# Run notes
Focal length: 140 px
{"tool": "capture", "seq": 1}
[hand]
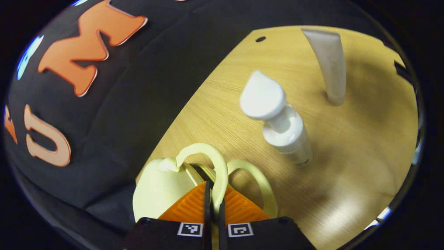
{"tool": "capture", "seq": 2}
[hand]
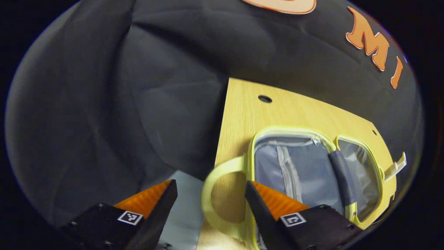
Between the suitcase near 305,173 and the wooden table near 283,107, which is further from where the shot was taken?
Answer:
wooden table
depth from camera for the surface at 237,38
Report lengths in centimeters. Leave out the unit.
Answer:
43.0
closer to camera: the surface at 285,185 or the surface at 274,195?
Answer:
surface at 274,195
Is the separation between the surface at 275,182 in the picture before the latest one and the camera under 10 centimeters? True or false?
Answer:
False
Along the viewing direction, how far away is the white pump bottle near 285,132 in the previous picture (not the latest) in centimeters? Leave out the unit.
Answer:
12.7
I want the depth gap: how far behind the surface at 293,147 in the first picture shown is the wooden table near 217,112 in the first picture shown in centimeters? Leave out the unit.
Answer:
33.1
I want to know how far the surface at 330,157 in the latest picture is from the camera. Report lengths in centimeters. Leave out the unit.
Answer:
26.8
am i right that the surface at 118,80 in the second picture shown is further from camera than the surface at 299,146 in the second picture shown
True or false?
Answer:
True
